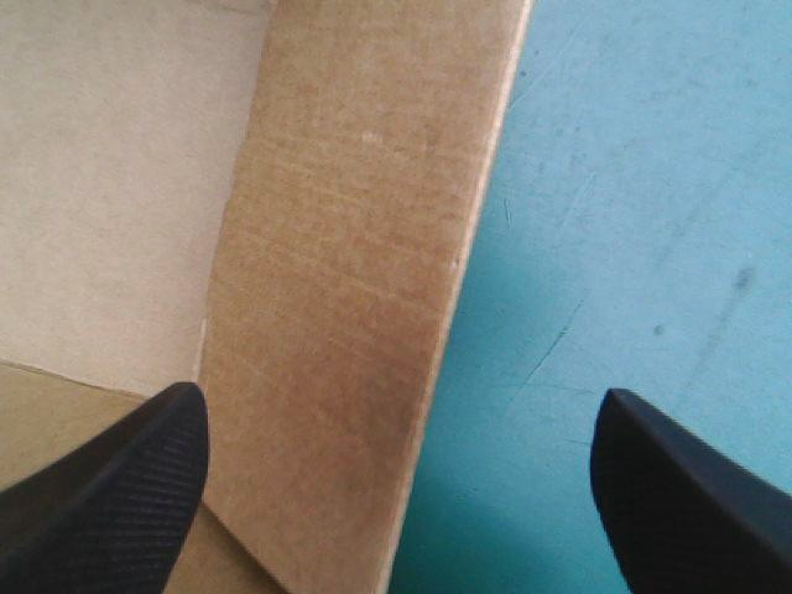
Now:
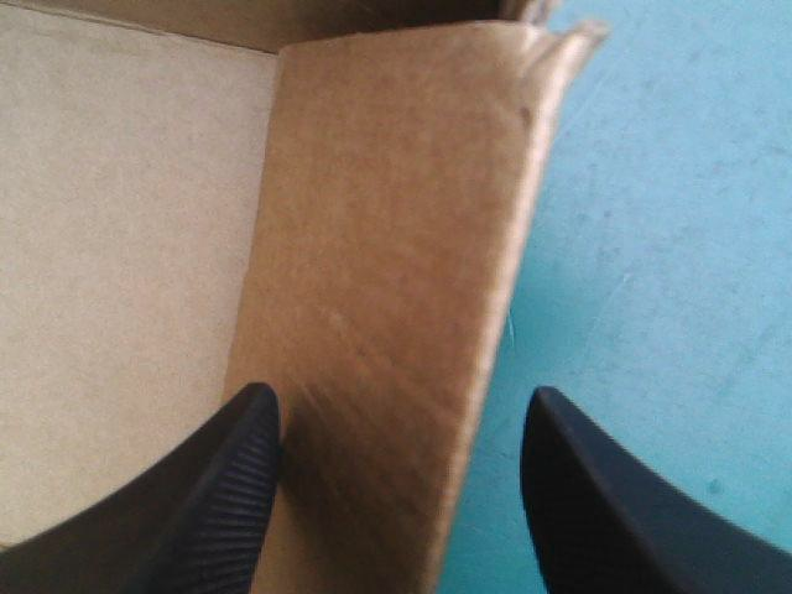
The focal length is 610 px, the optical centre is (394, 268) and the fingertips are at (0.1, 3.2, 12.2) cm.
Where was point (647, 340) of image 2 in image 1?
[608, 221]
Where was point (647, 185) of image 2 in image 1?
[606, 107]
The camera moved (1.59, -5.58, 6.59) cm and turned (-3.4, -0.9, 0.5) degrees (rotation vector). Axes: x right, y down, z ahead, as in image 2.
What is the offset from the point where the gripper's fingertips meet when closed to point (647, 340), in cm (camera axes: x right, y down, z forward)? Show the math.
Match in image 1: (608, 221)
Lens distortion: small
With the camera's turn undone = (608, 221) rotated by (3.4, 0.9, -0.5) degrees = (620, 182)
Disparity in y = 182 - 340 = -158 px
Pixels from centre = 182 - 268 = -86 px
Depth = (focal length * move down - pixels from centre * move ahead) / disparity = (610 * (-5.58) - (-86) * 6.59) / (-158) = (-3403.8 - (-566.74)) / (-158) = -2837.06 / (-158) = 18.0 cm
Right of the camera = (x - centre x) * depth / focal length = (647 - 394) * 18.0 / 610 = 7.5 cm
Down from the camera = (y - centre y) * depth / focal length = (340 - 268) * 18.0 / 610 = 2.1 cm
From the fingertips = (right, down, depth) - fingertips = (7.5, 2.1, 18.0) - (0.1, 3.2, 12.2) = (7.4, -1.1, 5.8) cm
If I closed now, would that point be between the fingertips? no
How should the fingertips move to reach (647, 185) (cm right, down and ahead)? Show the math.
Match in image 1: (606, 107)
Lens distortion: small
With the camera's turn undone = (606, 107) rotated by (3.4, 0.9, -0.5) degrees = (619, 65)
Disparity in y = 65 - 185 = -120 px
Pixels from centre = 65 - 268 = -203 px
Depth = (focal length * move down - pixels from centre * move ahead) / disparity = (610 * (-5.58) - (-203) * 6.59) / (-120) = (-3403.8 - (-1337.77)) / (-120) = -2066.03 / (-120) = 17.2 cm
Right of the camera = (x - centre x) * depth / focal length = (647 - 394) * 17.2 / 610 = 7.1 cm
Down from the camera = (y - centre y) * depth / focal length = (185 - 268) * 17.2 / 610 = -2.3 cm
From the fingertips = (right, down, depth) - fingertips = (7.1, -2.3, 17.2) - (0.1, 3.2, 12.2) = (7.0, -5.5, 5.0) cm
If I closed now, would that point be between the fingertips? no
